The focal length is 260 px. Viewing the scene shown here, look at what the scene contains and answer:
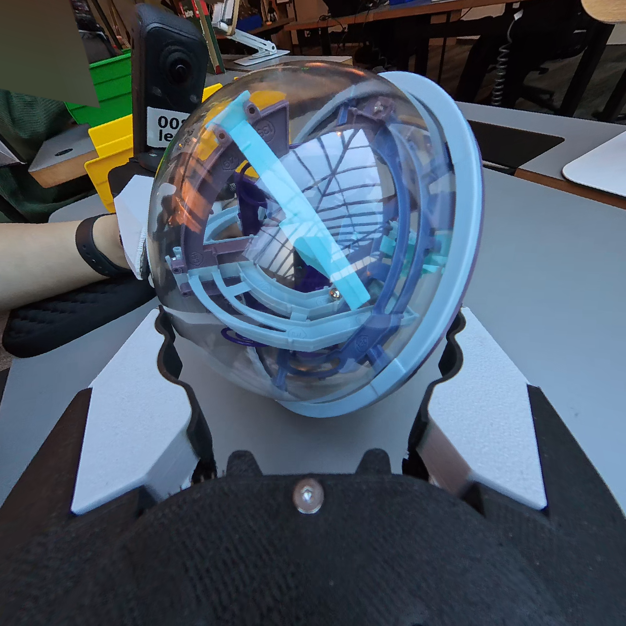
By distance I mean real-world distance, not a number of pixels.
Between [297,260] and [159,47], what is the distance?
0.626 ft

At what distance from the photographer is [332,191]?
0.294 ft

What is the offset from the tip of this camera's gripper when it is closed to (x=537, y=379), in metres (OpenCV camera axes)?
(0.147, 0.056, 0.017)

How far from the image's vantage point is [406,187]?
0.295 feet

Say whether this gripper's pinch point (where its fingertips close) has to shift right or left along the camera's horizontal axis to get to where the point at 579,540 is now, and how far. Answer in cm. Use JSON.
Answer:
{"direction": "right", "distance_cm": 5.0}

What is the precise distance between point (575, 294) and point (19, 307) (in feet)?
1.76

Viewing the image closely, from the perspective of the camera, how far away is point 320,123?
9.0 cm

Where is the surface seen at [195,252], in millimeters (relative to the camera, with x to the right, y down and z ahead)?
(-45, -23, 100)

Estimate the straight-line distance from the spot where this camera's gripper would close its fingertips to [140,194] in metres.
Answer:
0.12

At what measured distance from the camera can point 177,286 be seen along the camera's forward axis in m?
0.10

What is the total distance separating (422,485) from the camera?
5.1 centimetres

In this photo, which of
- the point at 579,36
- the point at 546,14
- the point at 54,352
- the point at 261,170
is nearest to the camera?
the point at 261,170

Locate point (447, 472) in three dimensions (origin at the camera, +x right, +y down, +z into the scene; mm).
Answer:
(32, 38, 63)

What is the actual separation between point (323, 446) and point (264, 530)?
134mm

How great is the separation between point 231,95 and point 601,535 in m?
0.15

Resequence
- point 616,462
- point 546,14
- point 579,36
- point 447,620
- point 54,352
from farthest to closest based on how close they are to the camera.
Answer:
point 579,36 > point 546,14 > point 54,352 > point 616,462 > point 447,620

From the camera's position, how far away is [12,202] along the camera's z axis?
0.75 m

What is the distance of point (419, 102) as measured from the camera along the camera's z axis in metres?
0.10

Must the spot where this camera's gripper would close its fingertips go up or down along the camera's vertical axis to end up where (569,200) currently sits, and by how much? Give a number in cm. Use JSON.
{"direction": "up", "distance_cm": 10.2}

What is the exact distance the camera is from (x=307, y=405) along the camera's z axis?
11.3 cm

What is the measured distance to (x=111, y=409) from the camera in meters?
0.07

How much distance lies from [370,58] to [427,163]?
9.872 ft

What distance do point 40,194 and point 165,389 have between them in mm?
1155

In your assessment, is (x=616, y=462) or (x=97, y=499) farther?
(x=616, y=462)

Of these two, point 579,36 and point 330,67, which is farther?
point 579,36

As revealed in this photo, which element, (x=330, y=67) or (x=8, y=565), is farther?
(x=330, y=67)

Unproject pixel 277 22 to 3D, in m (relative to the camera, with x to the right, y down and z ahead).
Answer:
(-0.429, -3.560, 3.217)
